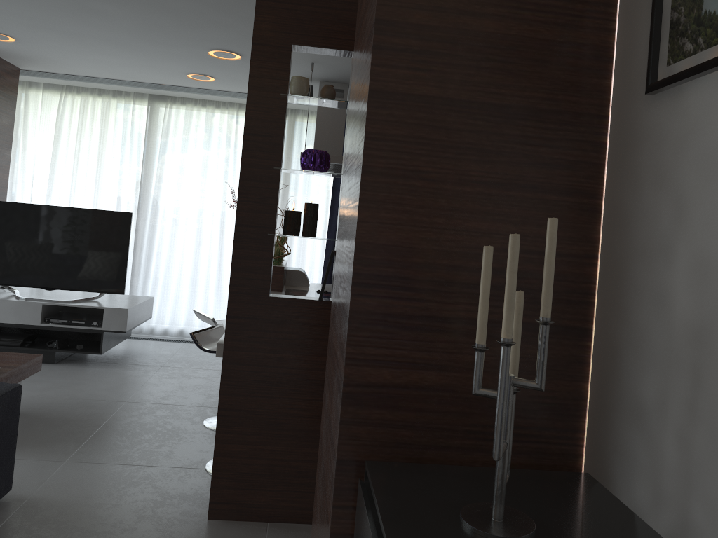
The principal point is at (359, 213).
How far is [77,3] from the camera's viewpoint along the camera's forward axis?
12.5 feet

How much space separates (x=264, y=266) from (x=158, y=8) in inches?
79.4

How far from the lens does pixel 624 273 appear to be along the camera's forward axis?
1010 millimetres

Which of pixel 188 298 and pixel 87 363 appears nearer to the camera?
pixel 87 363

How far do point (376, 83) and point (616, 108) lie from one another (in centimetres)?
42

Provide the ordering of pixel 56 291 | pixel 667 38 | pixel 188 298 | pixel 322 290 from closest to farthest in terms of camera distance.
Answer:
pixel 667 38 < pixel 322 290 < pixel 56 291 < pixel 188 298

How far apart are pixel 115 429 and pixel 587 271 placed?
3383 millimetres

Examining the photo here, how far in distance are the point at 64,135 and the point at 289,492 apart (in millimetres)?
5226

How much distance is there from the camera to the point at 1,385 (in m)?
2.66

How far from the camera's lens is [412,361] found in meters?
1.06

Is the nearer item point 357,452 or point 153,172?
point 357,452

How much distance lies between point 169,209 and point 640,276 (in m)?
6.19

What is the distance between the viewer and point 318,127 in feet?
17.4

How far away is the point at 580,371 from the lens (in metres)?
1.09

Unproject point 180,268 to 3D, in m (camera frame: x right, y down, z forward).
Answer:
(-1.90, 0.58, 6.59)

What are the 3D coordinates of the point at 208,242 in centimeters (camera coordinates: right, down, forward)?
(-161, 30, 665)

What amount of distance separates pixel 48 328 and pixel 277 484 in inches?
124

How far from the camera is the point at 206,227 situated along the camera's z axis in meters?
6.67

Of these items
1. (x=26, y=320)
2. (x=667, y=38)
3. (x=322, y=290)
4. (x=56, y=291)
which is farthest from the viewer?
(x=56, y=291)

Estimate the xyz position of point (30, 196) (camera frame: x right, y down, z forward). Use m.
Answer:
(-3.45, -0.18, 6.50)

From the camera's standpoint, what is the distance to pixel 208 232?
6662mm

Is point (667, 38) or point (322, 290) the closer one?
point (667, 38)

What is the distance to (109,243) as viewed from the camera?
5.26 m
